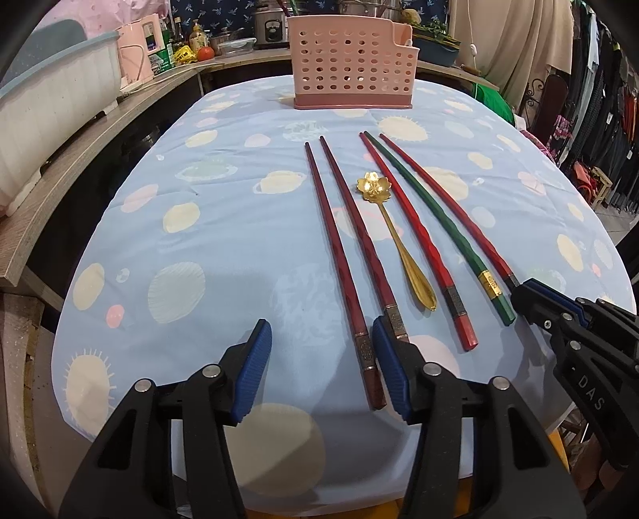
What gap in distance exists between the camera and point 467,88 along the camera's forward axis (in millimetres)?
726

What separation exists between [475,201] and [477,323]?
0.121 metres

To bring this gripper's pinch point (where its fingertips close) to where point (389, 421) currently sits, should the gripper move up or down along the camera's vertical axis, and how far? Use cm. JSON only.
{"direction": "down", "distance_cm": 4.4}

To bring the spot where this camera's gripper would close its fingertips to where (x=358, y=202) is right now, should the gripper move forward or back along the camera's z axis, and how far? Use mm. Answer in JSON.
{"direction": "forward", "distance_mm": 53}

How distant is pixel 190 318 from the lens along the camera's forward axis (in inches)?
5.09

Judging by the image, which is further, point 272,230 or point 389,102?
point 389,102

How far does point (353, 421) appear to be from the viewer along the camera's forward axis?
9.8 cm

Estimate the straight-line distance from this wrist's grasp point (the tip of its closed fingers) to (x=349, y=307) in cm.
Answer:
1.8

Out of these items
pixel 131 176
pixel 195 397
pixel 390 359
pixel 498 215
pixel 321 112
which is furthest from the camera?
pixel 321 112

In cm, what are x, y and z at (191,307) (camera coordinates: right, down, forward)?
(-7.9, 3.0, 13.4)

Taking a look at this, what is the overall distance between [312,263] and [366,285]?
0.036 meters

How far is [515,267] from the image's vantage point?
145 mm

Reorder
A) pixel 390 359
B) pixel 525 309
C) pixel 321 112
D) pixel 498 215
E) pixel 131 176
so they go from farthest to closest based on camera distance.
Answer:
pixel 321 112 > pixel 131 176 > pixel 498 215 > pixel 525 309 > pixel 390 359

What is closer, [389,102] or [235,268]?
[235,268]

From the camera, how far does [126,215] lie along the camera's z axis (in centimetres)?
18.7

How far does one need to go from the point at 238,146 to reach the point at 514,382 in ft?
1.058

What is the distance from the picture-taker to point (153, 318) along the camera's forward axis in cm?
12.8

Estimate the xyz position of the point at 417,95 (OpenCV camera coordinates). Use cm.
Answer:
(18.9, -31.7, 37.1)

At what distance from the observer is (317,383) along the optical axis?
0.361 ft

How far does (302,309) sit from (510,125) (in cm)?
55.7

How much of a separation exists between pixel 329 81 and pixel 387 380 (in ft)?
1.151

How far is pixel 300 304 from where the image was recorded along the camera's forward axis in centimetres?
13.5

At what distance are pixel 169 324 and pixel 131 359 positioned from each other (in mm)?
38

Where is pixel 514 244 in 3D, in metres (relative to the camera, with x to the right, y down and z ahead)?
(0.163, -0.012, 0.158)

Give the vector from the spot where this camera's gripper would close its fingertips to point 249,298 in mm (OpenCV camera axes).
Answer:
(-41, -12, 7)

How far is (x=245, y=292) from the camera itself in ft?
0.459

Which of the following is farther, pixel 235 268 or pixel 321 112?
pixel 321 112
